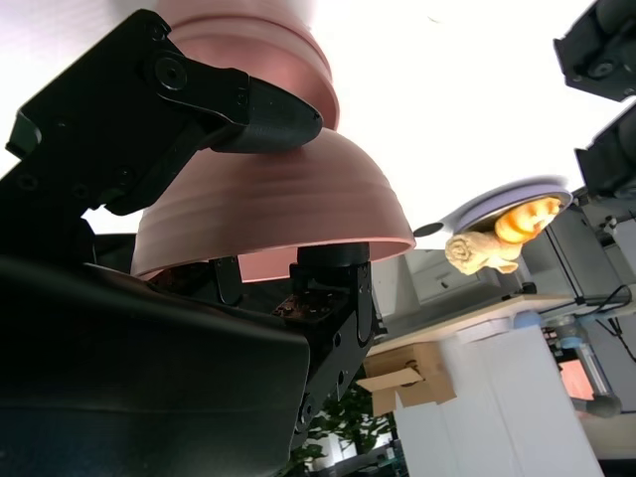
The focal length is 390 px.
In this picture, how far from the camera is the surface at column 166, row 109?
The camera is 8.0 centimetres from the surface at column 166, row 109.
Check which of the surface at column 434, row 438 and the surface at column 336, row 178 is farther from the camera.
The surface at column 434, row 438 sits farther back.
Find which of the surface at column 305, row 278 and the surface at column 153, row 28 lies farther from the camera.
It would be the surface at column 305, row 278.
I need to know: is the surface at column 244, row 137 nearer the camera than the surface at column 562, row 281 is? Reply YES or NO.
YES
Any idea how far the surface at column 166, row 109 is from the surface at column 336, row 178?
roughly 5.9 centimetres
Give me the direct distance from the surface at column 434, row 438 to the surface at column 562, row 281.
That's roughly 107.1 centimetres.
